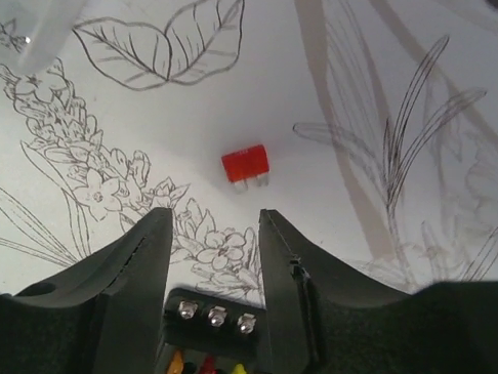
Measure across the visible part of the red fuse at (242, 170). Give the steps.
Actual span ≈ 1.8 cm
Edges: (227, 175), (267, 163)
Apparent span = √((267 - 227)² + (175 - 163)²) = 42 px
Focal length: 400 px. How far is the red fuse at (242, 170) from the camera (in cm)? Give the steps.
Depth = focal length · actual span / apparent span = 400 · 1.8 / 42 = 17.1 cm
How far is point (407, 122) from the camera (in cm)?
17.5
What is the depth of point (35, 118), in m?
0.16
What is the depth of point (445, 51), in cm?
16.5
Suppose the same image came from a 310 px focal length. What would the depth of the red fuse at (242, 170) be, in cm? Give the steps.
Depth = focal length · actual span / apparent span = 310 · 1.8 / 42 = 13.3 cm
